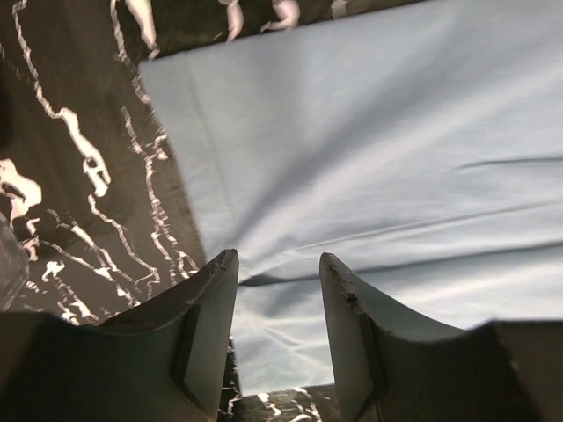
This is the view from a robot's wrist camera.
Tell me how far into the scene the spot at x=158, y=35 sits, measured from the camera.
About 0.165m from the camera.
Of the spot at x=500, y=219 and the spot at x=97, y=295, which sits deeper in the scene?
The spot at x=97, y=295.
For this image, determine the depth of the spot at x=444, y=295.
It's roughly 0.240m from the lens.
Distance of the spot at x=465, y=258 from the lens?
About 0.226m.
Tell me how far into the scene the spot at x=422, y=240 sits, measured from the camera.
Depth: 0.219m.
